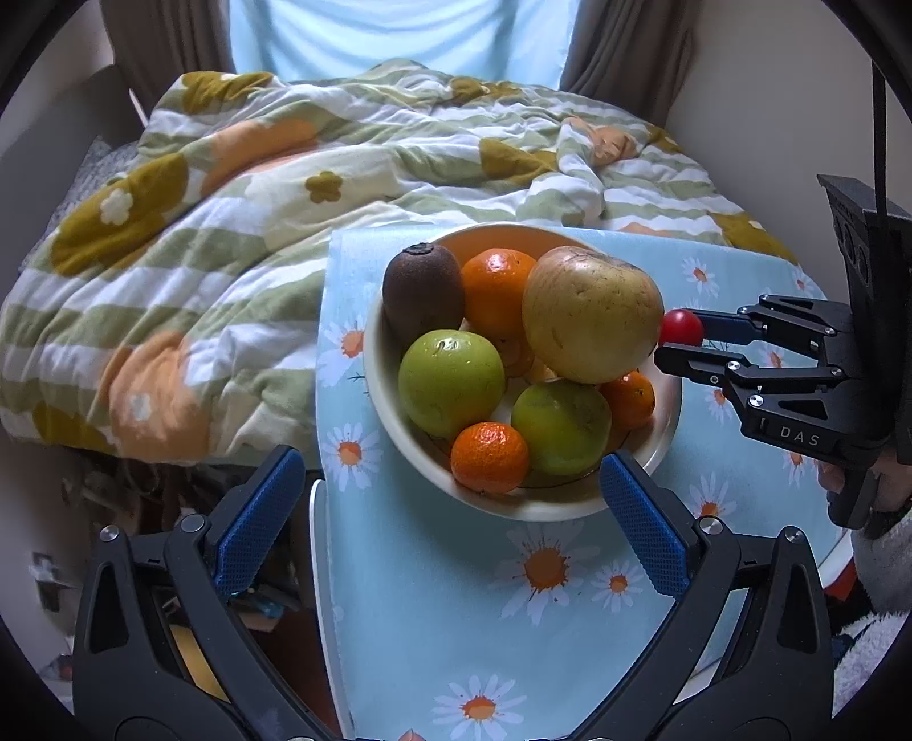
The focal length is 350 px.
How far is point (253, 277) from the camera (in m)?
0.474
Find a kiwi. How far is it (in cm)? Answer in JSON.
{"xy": [422, 281], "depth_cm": 18.3}
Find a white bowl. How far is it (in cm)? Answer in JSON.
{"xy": [542, 497], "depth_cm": 16.8}
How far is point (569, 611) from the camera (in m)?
0.155
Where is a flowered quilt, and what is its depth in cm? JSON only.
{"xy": [159, 325], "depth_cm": 41.4}
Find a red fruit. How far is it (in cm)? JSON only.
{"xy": [682, 328], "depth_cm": 17.1}
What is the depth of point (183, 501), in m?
0.504
